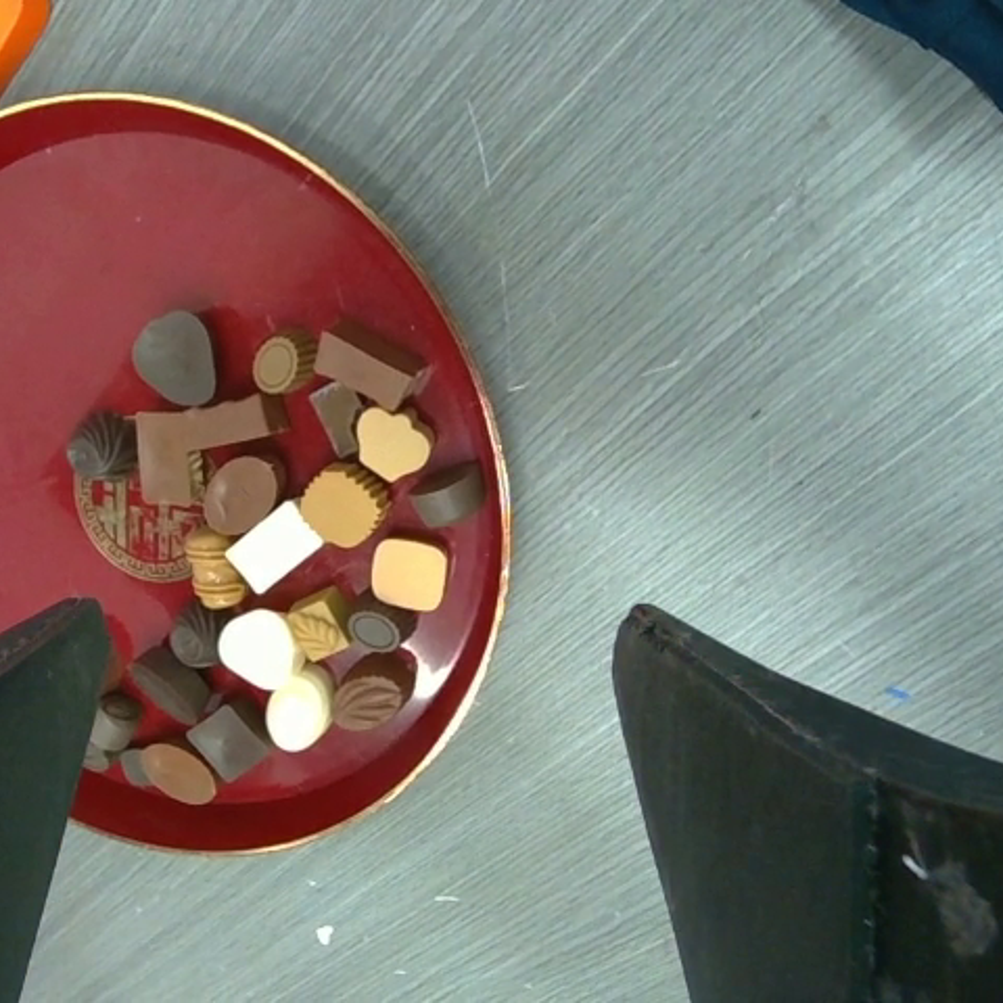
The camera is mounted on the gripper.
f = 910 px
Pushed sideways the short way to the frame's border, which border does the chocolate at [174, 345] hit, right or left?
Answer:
Left.
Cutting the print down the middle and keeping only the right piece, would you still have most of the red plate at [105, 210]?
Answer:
No.
